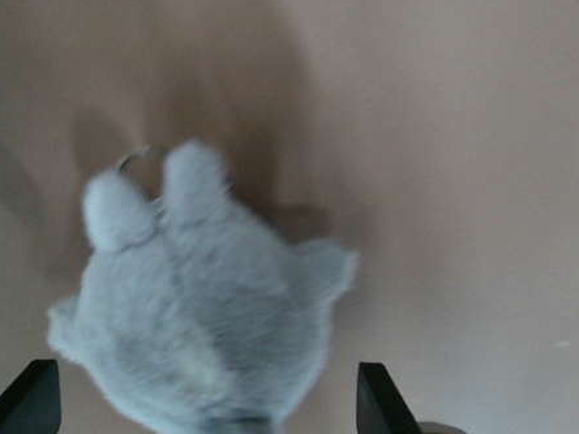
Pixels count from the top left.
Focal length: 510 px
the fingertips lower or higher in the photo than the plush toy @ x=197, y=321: lower
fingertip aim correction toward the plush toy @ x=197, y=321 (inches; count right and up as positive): (+0, +1)
